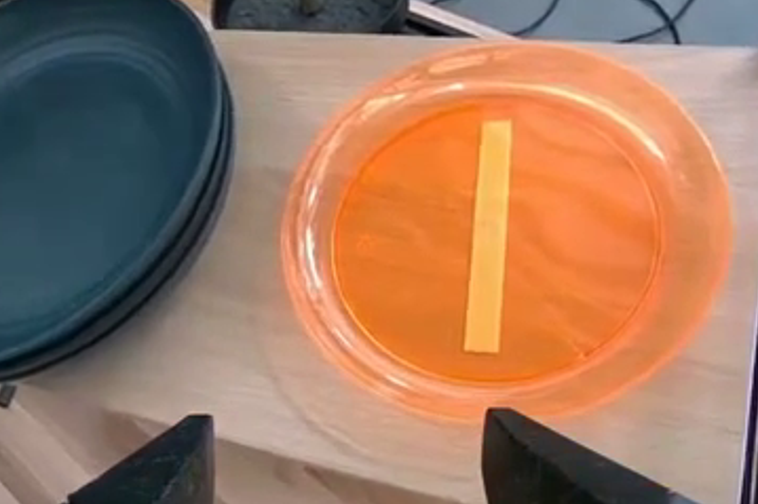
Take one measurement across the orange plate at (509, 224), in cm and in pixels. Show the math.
True span ≈ 15.8 cm
Edge pixels: (283, 235), (728, 223)
Span in pixels = √((728 - 283)² + (235 - 223)²) = 445 px
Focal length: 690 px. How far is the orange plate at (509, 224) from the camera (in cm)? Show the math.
Depth = focal length · true span / span in pixels = 690 · 15.8 / 445 = 24.5 cm
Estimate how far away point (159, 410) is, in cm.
27.4
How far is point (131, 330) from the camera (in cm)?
29.1
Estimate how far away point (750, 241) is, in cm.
23.0
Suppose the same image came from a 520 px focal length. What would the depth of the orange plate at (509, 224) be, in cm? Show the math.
Depth = focal length · true span / span in pixels = 520 · 15.8 / 445 = 18.5 cm
